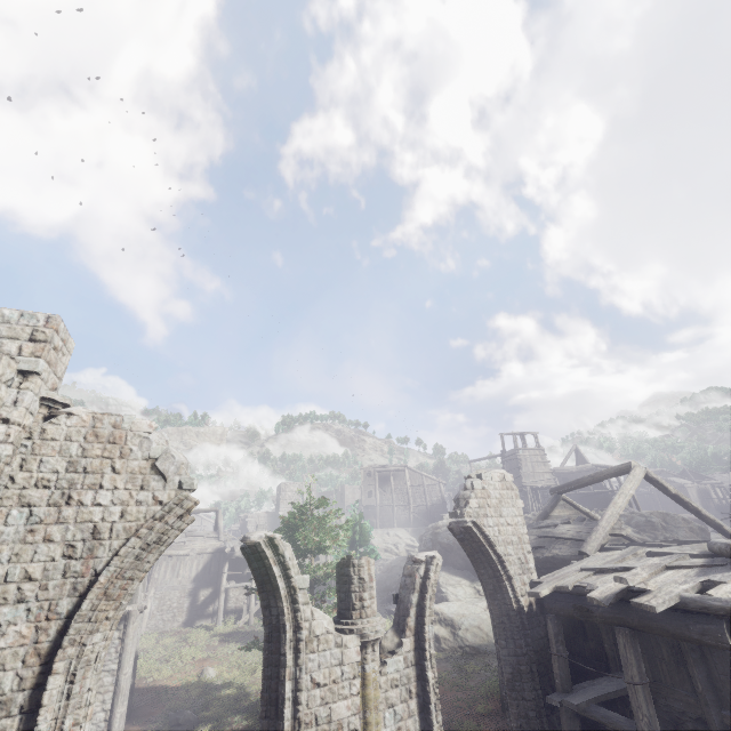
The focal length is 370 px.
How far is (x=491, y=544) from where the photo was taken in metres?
11.7

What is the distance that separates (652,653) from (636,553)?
243 centimetres

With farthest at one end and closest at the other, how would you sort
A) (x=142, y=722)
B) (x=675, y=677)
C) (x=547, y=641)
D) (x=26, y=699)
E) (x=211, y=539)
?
(x=211, y=539) → (x=142, y=722) → (x=547, y=641) → (x=675, y=677) → (x=26, y=699)

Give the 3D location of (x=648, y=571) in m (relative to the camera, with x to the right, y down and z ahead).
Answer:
(6.88, 5.02, 8.90)

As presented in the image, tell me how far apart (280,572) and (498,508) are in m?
8.13

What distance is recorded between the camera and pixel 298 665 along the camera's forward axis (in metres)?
7.42

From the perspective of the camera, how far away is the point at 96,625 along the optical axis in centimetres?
627

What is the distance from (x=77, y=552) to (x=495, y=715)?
15.9m

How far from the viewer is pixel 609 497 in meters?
40.2

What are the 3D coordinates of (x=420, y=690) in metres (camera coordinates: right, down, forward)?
(1.34, 7.84, 8.82)

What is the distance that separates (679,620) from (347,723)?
7.22 metres

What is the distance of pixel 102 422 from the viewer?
759 cm

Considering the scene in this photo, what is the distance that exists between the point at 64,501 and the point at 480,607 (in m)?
24.1

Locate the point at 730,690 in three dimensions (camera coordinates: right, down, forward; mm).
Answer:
(8315, 7404, 8328)

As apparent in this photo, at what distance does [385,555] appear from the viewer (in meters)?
44.7

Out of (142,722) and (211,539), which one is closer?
(142,722)

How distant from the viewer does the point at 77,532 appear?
22.1 feet

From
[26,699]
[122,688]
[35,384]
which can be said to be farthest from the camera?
[122,688]

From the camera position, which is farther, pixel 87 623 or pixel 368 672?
pixel 368 672

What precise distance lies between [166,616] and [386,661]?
1111 inches

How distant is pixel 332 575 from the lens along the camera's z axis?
52.3ft

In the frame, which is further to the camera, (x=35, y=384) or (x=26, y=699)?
(x=35, y=384)

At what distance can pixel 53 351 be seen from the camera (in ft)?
24.6
